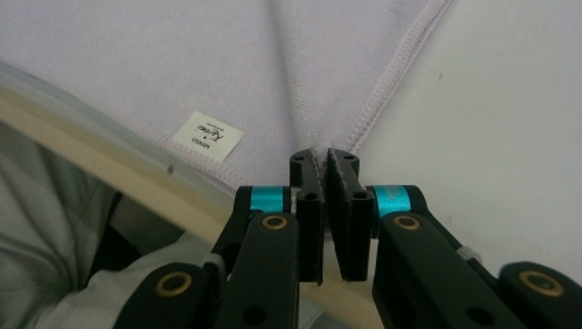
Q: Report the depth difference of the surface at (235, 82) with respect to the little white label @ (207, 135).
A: 2.2 cm.
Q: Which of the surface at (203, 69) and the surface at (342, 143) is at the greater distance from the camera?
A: The surface at (203, 69).
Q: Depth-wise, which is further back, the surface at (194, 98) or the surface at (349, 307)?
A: The surface at (194, 98).
